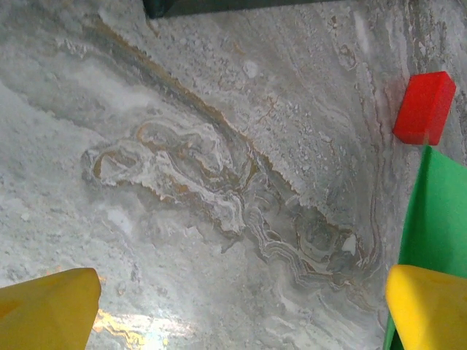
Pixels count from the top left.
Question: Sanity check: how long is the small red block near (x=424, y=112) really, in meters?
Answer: 0.065

